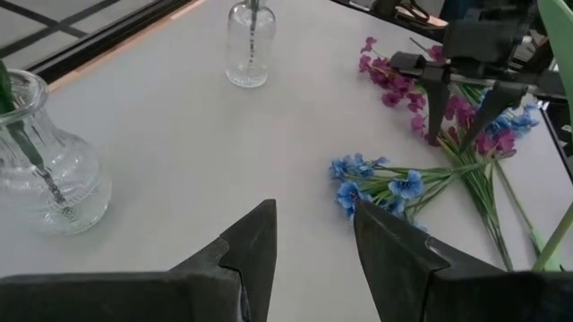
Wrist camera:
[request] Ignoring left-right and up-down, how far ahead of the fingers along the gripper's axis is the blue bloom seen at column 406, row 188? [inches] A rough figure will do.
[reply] 8 in ahead.
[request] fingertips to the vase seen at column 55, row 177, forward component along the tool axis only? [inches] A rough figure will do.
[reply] The vase seen at column 55, row 177 is 3 in ahead.
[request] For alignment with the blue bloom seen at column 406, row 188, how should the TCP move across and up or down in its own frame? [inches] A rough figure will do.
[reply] You'd move 5 in right and 3 in down.
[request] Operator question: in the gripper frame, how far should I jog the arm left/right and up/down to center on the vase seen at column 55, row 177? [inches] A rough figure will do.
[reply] It's 7 in left and 1 in down.
